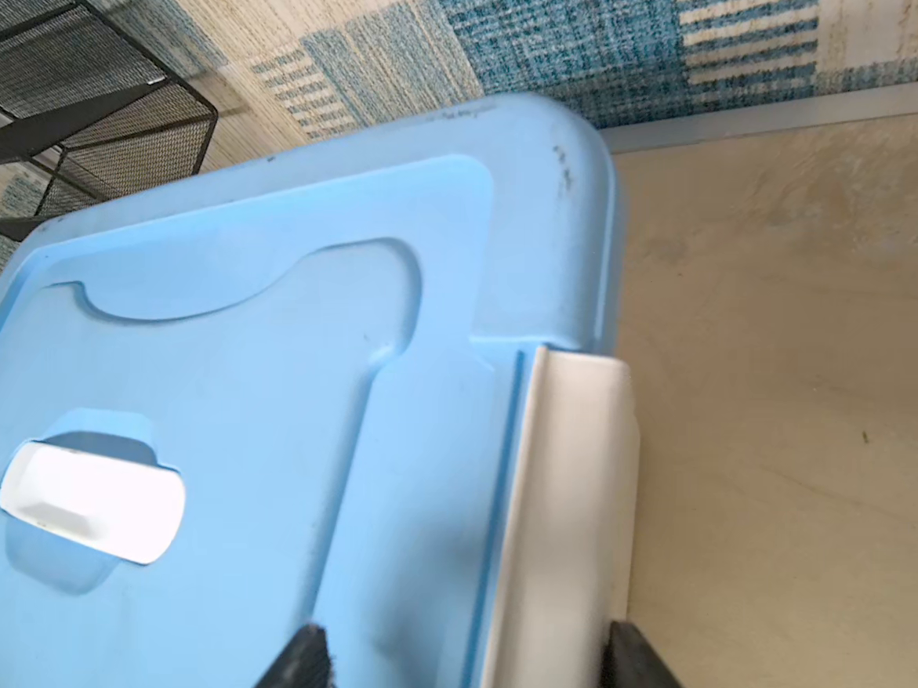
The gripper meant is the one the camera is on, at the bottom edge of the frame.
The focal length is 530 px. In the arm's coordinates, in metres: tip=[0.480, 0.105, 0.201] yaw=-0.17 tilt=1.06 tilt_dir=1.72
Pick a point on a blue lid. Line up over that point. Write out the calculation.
Blue lid: pixel (277, 325)
Where the gripper would land: (459, 663)
Offset right in the image: about -0.057 m
Offset up in the image: about 0.082 m
Image right, in the arm's axes = (cos(yaw), sin(yaw)) = (cos(-0.17), sin(-0.17)) = (0.986, -0.169)
Image up, in the arm's axes = (-sin(yaw), cos(yaw)) = (0.169, 0.986)
Move = offset right * image right + offset up * image up = -0.057 * (0.986, -0.169) + 0.082 * (0.169, 0.986) = (-0.042, 0.090) m
Goal = tip + move = (0.480, 0.105) + (-0.042, 0.090) = (0.438, 0.195) m
Distance to move = sqrt((-0.042)^2 + 0.090^2) = 0.099 m
Already lined up (within 0.02 m)? 0.099 >= 0.02, so no
